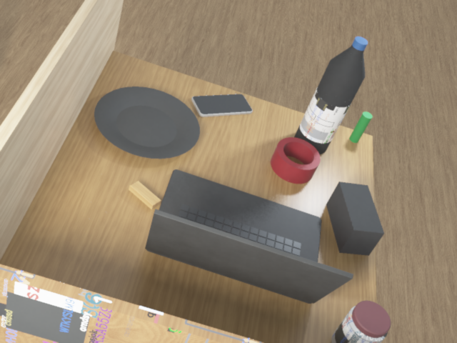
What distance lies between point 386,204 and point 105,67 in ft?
5.183

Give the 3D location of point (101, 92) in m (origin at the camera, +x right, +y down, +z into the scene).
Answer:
(-0.302, -0.188, 1.546)

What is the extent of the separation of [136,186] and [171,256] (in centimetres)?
18.2

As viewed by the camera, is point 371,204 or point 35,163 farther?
point 371,204

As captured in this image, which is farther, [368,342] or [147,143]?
[147,143]

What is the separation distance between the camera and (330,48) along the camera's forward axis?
3577mm

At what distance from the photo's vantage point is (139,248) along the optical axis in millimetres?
1254

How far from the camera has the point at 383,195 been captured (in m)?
2.821

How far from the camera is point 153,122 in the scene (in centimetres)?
151.6

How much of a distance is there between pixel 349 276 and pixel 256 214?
35.3 cm

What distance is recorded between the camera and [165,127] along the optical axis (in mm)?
1515

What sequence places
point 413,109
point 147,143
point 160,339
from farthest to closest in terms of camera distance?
point 413,109
point 147,143
point 160,339

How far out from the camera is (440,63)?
3811 millimetres

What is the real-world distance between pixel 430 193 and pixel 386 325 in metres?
1.890

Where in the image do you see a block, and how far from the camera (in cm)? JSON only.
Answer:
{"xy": [144, 194], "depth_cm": 133.4}

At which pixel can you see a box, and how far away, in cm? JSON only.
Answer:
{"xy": [354, 219], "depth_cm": 136.5}

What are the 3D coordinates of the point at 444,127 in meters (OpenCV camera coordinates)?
(1.110, -0.226, 3.339)

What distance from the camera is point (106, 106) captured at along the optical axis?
4.899ft

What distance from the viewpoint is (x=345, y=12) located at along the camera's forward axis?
3933 mm
